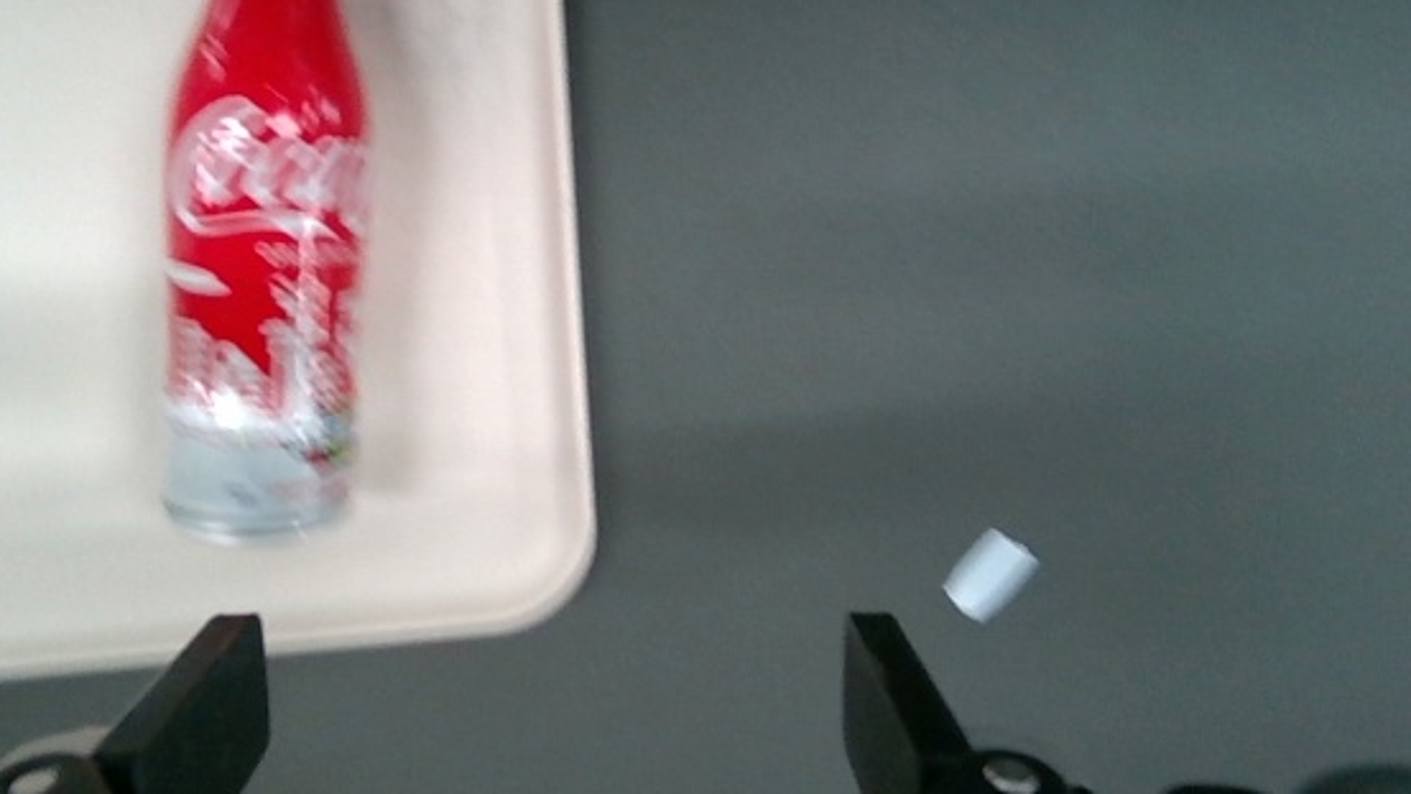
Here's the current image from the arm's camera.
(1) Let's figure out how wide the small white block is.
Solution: approximately 0.030 metres
